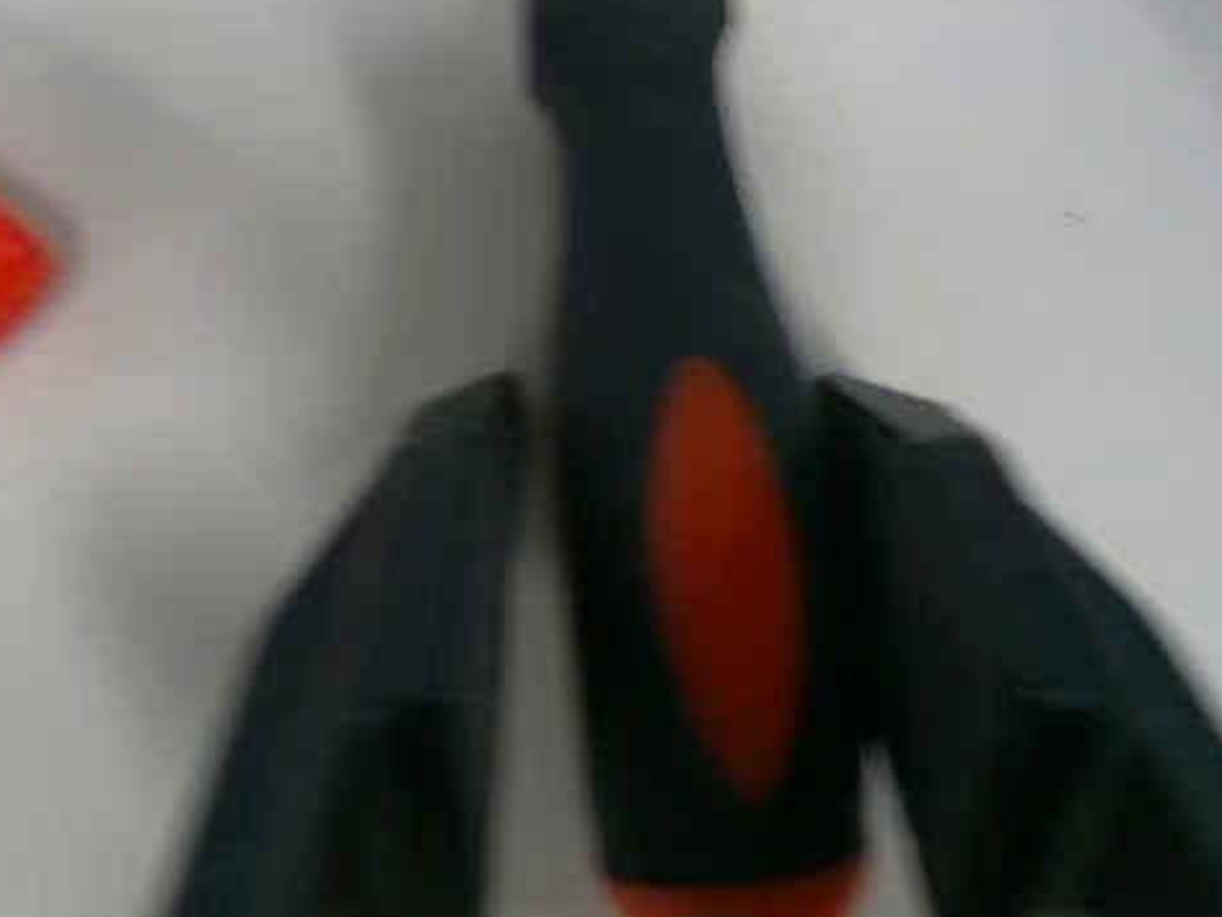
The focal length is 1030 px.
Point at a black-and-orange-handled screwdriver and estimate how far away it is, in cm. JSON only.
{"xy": [718, 654], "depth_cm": 7.9}
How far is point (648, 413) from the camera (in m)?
0.09
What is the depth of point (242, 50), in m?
0.11
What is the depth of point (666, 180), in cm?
9.8
